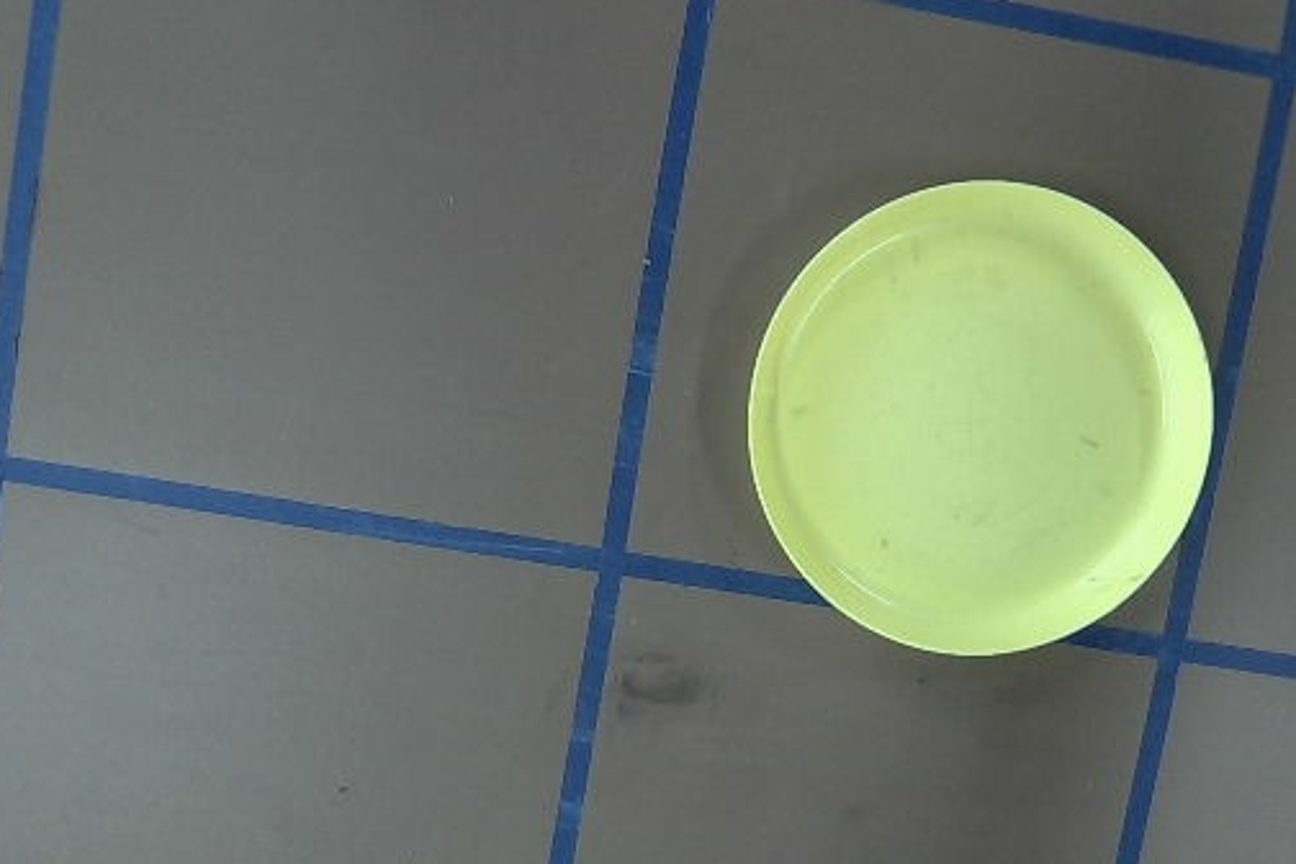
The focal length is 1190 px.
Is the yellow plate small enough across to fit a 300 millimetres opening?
yes
